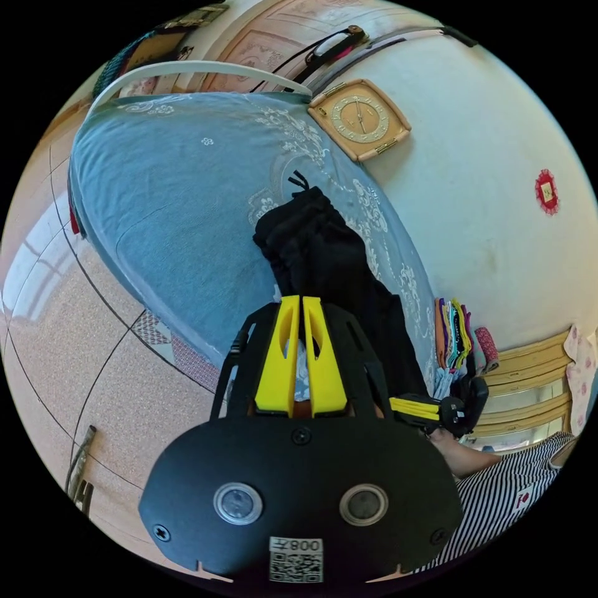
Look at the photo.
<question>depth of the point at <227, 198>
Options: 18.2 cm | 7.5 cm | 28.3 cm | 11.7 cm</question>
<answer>28.3 cm</answer>
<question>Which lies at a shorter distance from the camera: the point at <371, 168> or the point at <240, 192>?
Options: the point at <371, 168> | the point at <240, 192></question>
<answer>the point at <240, 192></answer>
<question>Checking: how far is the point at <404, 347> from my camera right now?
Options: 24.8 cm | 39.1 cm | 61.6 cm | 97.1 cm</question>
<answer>61.6 cm</answer>
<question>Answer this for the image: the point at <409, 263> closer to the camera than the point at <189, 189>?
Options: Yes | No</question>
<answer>No</answer>
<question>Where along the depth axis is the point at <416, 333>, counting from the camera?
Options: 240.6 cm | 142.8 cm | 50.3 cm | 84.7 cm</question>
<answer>84.7 cm</answer>
